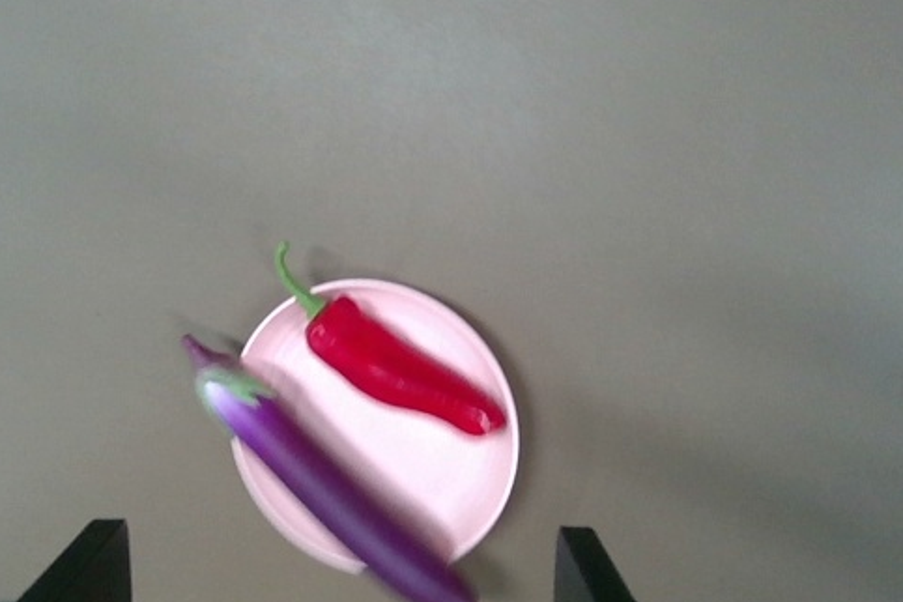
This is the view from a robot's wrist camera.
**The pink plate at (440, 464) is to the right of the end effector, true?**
yes

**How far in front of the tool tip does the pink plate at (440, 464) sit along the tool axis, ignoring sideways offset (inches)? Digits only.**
12.1

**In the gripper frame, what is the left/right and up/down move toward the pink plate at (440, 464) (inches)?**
right 1.7, down 3.0

